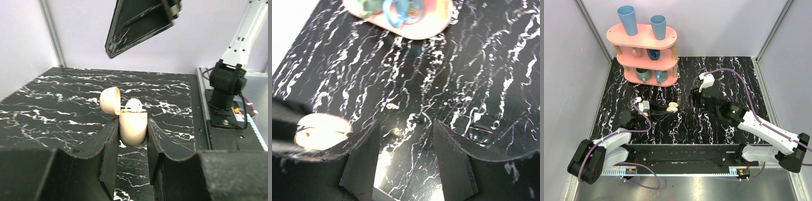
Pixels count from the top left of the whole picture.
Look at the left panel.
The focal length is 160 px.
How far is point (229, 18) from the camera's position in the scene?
0.650 m

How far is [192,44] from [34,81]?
74.3cm

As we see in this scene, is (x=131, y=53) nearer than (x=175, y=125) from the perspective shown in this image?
No

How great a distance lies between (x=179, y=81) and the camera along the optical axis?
68.3cm

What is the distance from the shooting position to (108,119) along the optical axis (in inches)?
20.10

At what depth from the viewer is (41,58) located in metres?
0.798

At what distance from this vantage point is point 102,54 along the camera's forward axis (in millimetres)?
847

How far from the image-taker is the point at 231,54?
42.0 centimetres

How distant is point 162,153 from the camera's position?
2.86 inches

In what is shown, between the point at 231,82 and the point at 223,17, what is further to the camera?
the point at 223,17

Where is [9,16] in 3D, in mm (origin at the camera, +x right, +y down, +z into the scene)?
(-480, -328, 620)

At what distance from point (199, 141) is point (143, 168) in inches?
6.87

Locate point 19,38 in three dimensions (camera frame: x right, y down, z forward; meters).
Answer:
(-0.479, -0.264, 0.673)

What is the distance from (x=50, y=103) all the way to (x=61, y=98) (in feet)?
0.144

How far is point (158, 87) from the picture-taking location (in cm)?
65.4

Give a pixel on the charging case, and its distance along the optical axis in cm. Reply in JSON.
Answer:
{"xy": [133, 127], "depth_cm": 12.0}

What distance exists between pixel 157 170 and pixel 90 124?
0.441 m
